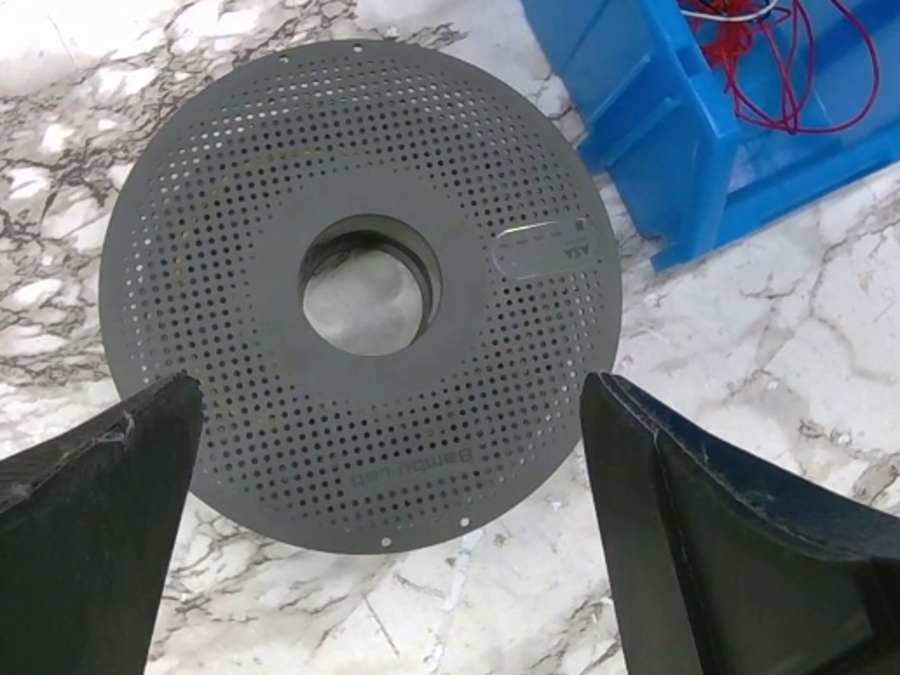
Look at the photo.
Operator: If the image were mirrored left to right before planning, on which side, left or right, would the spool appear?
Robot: right
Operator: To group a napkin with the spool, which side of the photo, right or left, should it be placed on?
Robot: left
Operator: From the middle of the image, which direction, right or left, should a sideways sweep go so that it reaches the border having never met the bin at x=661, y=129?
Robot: left
